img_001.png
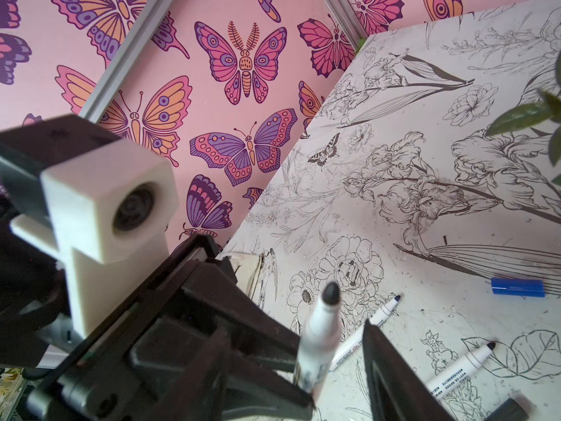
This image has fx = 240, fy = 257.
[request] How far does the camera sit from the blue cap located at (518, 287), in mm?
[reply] around 194mm
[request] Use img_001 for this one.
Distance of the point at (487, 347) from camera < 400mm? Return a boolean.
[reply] true
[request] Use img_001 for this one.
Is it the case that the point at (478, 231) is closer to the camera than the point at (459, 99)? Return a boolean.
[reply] true
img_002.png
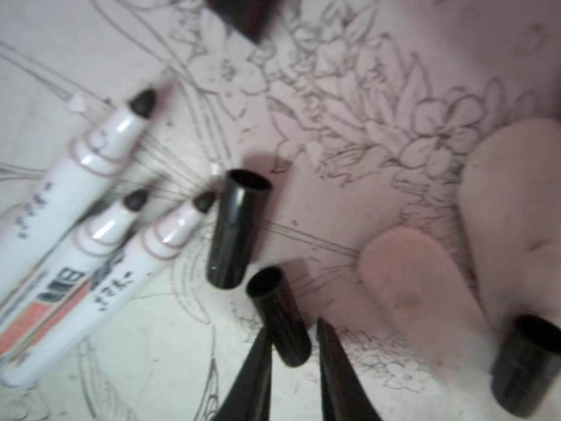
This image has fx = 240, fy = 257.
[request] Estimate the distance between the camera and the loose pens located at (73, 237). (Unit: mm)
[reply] around 77mm
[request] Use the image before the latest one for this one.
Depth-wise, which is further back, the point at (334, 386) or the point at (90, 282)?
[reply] the point at (334, 386)
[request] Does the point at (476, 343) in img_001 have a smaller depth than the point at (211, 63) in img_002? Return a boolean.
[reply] false
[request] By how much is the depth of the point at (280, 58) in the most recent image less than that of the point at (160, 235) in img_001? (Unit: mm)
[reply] 73mm
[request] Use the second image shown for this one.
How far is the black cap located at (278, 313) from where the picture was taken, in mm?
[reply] around 80mm
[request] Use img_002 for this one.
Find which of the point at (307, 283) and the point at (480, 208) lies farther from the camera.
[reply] the point at (307, 283)
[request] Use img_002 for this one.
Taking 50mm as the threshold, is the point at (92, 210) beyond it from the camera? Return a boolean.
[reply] true
